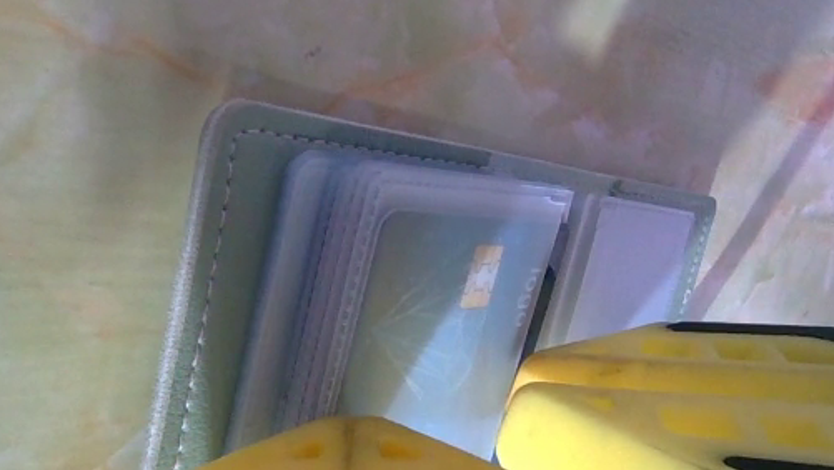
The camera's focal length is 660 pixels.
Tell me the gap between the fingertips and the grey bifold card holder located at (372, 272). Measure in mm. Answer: 21 mm
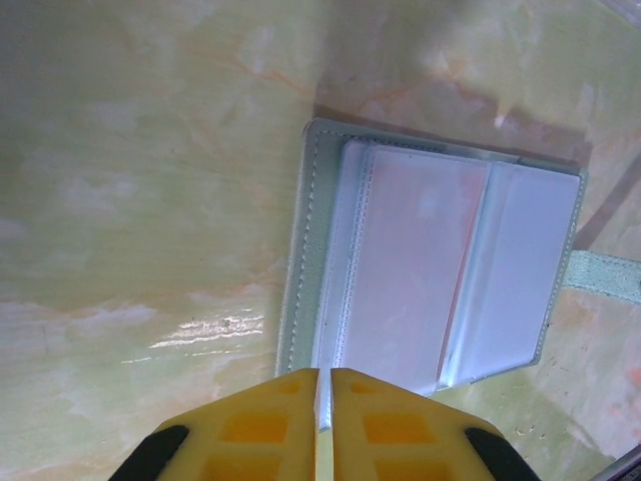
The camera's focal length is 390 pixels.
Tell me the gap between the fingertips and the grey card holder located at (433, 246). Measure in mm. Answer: 64 mm
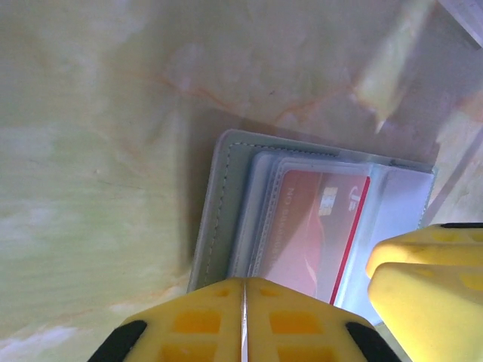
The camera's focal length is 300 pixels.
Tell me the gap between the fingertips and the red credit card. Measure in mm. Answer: 37 mm
